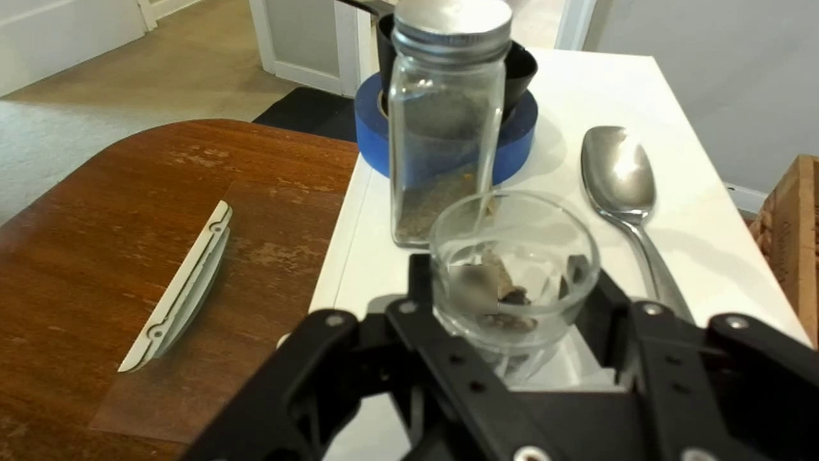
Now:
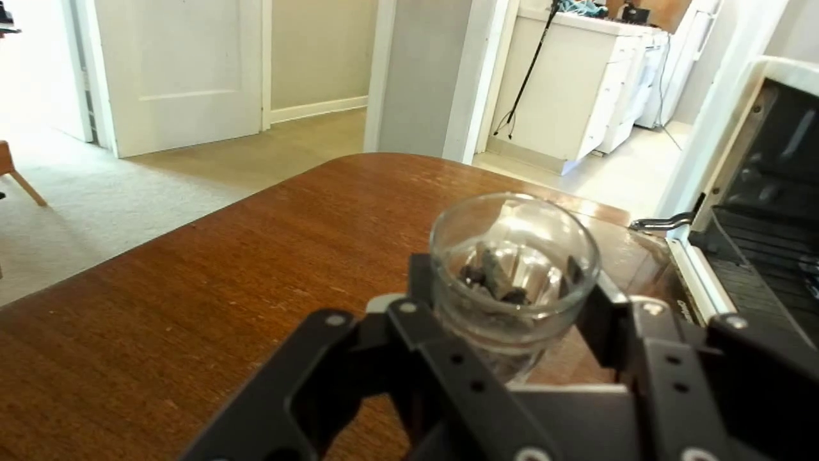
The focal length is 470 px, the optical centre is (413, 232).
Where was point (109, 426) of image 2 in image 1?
out of view
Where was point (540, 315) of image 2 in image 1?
moved
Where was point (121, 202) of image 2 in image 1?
[10, 152]
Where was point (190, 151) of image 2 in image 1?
[72, 74]
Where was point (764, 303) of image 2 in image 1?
hidden
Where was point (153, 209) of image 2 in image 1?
[46, 153]
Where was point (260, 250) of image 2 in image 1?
out of view
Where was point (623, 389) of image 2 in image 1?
on the gripper
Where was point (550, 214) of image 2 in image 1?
moved
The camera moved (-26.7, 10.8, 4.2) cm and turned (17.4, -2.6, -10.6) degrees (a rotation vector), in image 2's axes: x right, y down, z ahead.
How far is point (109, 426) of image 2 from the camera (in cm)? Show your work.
Match in image 1: out of view, so can't triangulate
Depth ≈ 23.2 cm
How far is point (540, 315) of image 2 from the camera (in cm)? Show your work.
Match in image 1: it moved, so can't triangulate
Depth ≈ 13.5 cm
